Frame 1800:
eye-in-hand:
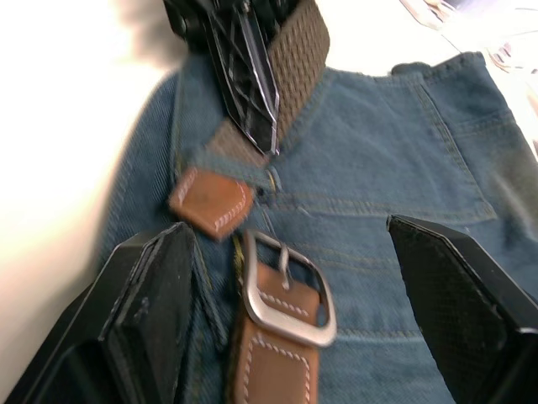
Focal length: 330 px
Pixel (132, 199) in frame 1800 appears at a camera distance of 5.3 inches.
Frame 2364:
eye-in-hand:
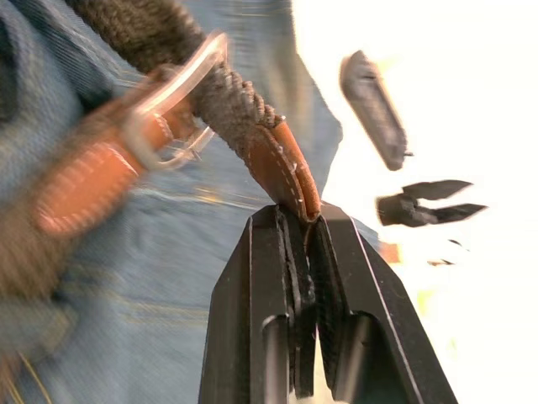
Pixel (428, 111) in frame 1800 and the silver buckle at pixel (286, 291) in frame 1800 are 10.5 inches apart.
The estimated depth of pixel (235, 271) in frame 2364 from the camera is 2.6 inches.
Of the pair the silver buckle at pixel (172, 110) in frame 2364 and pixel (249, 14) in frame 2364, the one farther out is pixel (249, 14) in frame 2364.
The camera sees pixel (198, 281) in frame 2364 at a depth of 7.6 inches.
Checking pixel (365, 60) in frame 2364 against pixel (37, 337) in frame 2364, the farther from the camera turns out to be pixel (365, 60) in frame 2364.
